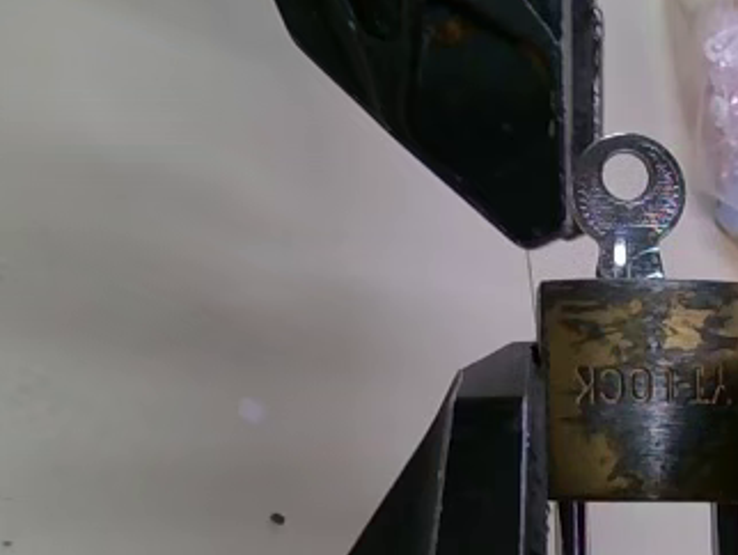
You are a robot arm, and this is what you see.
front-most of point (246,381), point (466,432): Point (466,432).
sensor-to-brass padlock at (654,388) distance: 90 mm.
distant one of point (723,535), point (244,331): Point (244,331).
